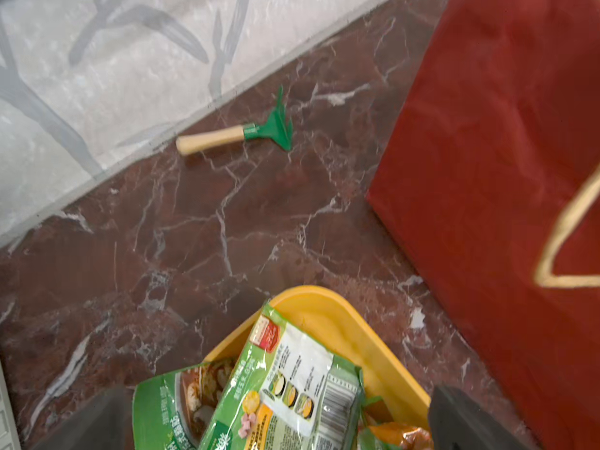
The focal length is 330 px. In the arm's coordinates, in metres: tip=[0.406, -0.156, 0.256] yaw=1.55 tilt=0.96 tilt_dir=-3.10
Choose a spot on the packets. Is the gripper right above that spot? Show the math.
Packets: at (267, 434)
Where the gripper would land: (298, 406)
Offset right in the picture ~ -0.024 m
Offset up in the picture ~ -0.017 m
Picture right, in the arm's axes = (cos(yaw), sin(yaw)) = (cos(1.55), sin(1.55)) = (0.021, 1.000)
Picture up, in the arm's axes = (-sin(yaw), cos(yaw)) = (-1.000, 0.021)
Move = offset right * picture right + offset up * picture up = -0.024 * (0.021, 1.000) + (-0.017) * (-1.000, 0.021) = (0.016, -0.024) m
Goal = tip + move = (0.406, -0.156) + (0.016, -0.024) = (0.422, -0.180) m
Length of the move = sqrt(0.016**2 + (-0.024)**2) = 0.029 m
Lined up (within 0.02 m)? 0.029 >= 0.02, so no
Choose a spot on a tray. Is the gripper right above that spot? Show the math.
Tray: at (322, 308)
Where the gripper would land: (298, 406)
Offset right in the picture ~ 0.025 m
Offset up in the picture ~ 0.076 m
Picture right, in the arm's axes = (cos(yaw), sin(yaw)) = (cos(1.55), sin(1.55)) = (0.021, 1.000)
Picture up, in the arm's axes = (-sin(yaw), cos(yaw)) = (-1.000, 0.021)
Move = offset right * picture right + offset up * picture up = 0.025 * (0.021, 1.000) + 0.076 * (-1.000, 0.021) = (-0.075, 0.027) m
Goal = tip + move = (0.406, -0.156) + (-0.075, 0.027) = (0.331, -0.129) m
Length of the move = sqrt((-0.075)**2 + 0.027**2) = 0.080 m
Lined up (within 0.02 m)? 0.080 >= 0.02, so no
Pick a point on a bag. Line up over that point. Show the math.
Bag: at (518, 182)
Where the gripper would land: (298, 406)
Offset right in the picture ~ 0.128 m
Offset up in the picture ~ 0.101 m
Picture right, in the arm's axes = (cos(yaw), sin(yaw)) = (cos(1.55), sin(1.55)) = (0.021, 1.000)
Picture up, in the arm's axes = (-sin(yaw), cos(yaw)) = (-1.000, 0.021)
Move = offset right * picture right + offset up * picture up = 0.128 * (0.021, 1.000) + 0.101 * (-1.000, 0.021) = (-0.098, 0.130) m
Goal = tip + move = (0.406, -0.156) + (-0.098, 0.130) = (0.308, -0.026) m
Length of the move = sqrt((-0.098)**2 + 0.130**2) = 0.163 m
Lined up to begin with (within 0.02 m)? 0.163 >= 0.02, so no
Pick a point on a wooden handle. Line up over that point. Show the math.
Wooden handle: at (236, 134)
Where the gripper would land: (298, 406)
Offset right in the picture ~ -0.073 m
Offset up in the picture ~ 0.297 m
Picture right, in the arm's axes = (cos(yaw), sin(yaw)) = (cos(1.55), sin(1.55)) = (0.021, 1.000)
Picture up, in the arm's axes = (-sin(yaw), cos(yaw)) = (-1.000, 0.021)
Move = offset right * picture right + offset up * picture up = -0.073 * (0.021, 1.000) + 0.297 * (-1.000, 0.021) = (-0.299, -0.067) m
Goal = tip + move = (0.406, -0.156) + (-0.299, -0.067) = (0.107, -0.223) m
Length of the move = sqrt((-0.299)**2 + (-0.067)**2) = 0.306 m
Lined up to begin with (within 0.02 m)? 0.306 >= 0.02, so no
